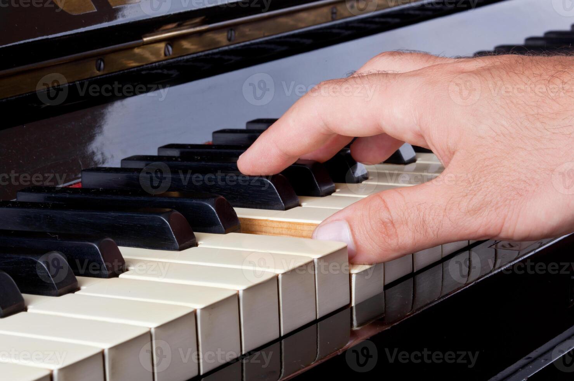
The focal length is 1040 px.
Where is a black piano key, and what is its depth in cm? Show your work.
Location: (182, 202)
Edges: (18, 192), (235, 214)
Apparent size = √((235 - 18)² + (214 - 192)²) = 218 px
Real size ≈ 8.0 cm
Distance from the camera = focal length × real size / apparent size = 1040 × 8.0 / 218 = 38.2 cm
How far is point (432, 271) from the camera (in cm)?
38.2
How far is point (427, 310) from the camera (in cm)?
35.4
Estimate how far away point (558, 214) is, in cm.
36.3
